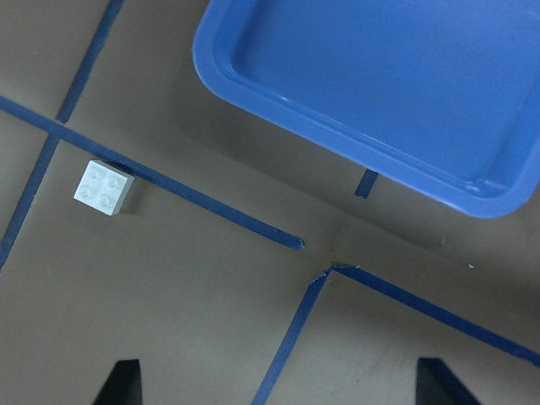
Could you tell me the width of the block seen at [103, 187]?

Approximately 3.2 centimetres.

